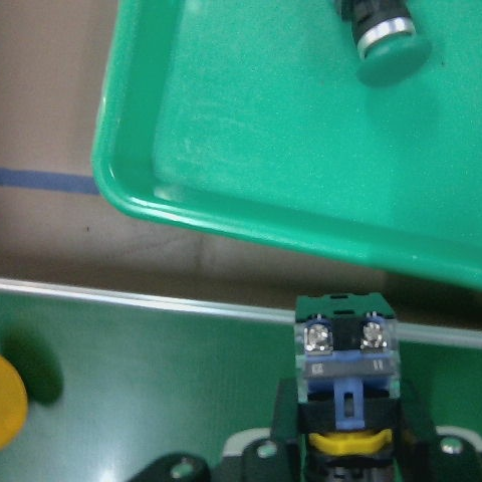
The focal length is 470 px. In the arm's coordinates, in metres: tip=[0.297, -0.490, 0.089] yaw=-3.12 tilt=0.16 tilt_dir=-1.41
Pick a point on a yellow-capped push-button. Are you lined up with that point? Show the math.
Yellow-capped push-button: at (5, 389)
Spot straight below the gripper: (344, 409)
Offset right in the picture ≈ -0.134 m
Offset up in the picture ≈ 0.003 m
Picture right, in the arm's axes = (cos(yaw), sin(yaw)) = (cos(-3.12), sin(-3.12)) = (-1.000, -0.022)
Picture up, in the arm's axes = (-sin(yaw), cos(yaw)) = (0.022, -1.000)
Move = offset right * picture right + offset up * picture up = -0.134 * (-1.000, -0.022) + 0.003 * (0.022, -1.000) = (0.134, 0.000) m
New position = tip + move = (0.297, -0.490) + (0.134, 0.000) = (0.431, -0.490) m
Distance to move = sqrt(0.134^2 + 0.000^2) = 0.134 m
Lined up (within 0.02 m)? 0.134 >= 0.02, so no
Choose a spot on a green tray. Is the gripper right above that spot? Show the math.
Green tray: at (465, 173)
Spot straight below the gripper: (344, 409)
Offset right in the picture ≈ 0.071 m
Offset up in the picture ≈ 0.095 m
Picture right, in the arm's axes = (cos(yaw), sin(yaw)) = (cos(-3.12), sin(-3.12)) = (-1.000, -0.022)
Picture up, in the arm's axes = (-sin(yaw), cos(yaw)) = (0.022, -1.000)
Move = offset right * picture right + offset up * picture up = 0.071 * (-1.000, -0.022) + 0.095 * (0.022, -1.000) = (-0.069, -0.097) m
New position = tip + move = (0.297, -0.490) + (-0.069, -0.097) = (0.228, -0.587) m
Distance to move = sqrt((-0.069)^2 + (-0.097)^2) = 0.119 m
Lined up (within 0.02 m)? 0.119 >= 0.02, so no
